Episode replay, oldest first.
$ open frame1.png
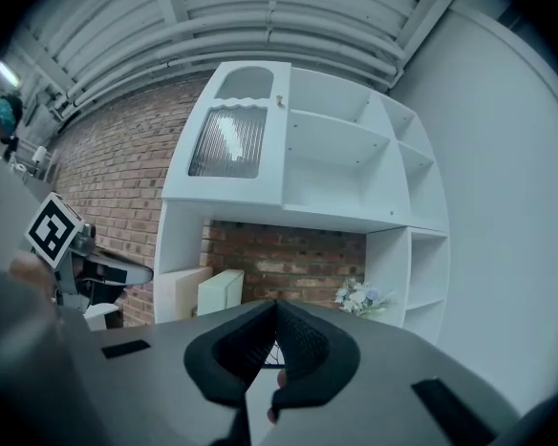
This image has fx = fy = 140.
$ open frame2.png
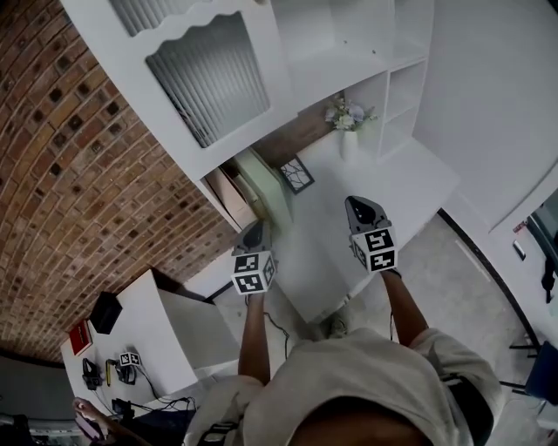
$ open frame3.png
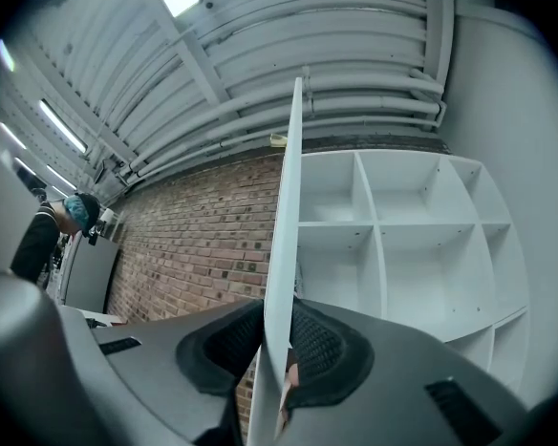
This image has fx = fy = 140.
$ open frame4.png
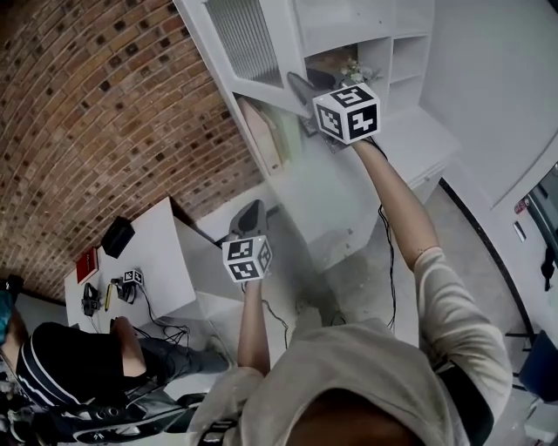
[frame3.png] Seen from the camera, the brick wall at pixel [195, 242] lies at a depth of 0.907 m.
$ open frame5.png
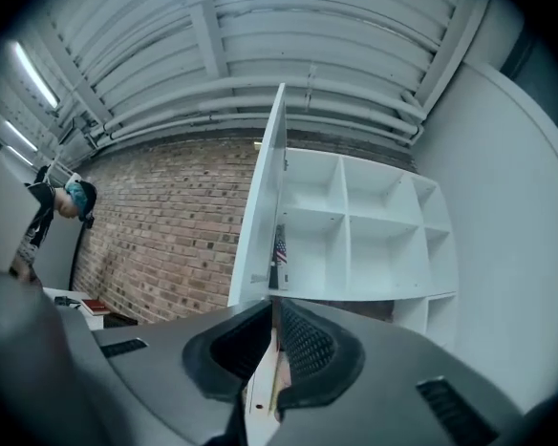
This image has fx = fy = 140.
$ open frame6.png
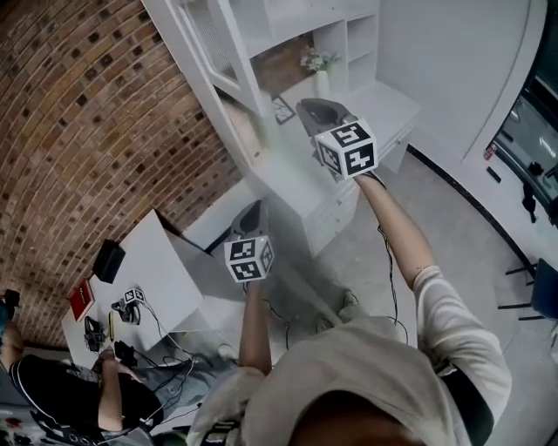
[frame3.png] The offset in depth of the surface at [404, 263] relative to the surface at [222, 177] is -0.717 m.
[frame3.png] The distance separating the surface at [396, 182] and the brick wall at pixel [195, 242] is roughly 1.214 m.
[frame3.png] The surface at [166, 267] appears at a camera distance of 0.891 m.
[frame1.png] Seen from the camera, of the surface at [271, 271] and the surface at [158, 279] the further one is the surface at [271, 271].
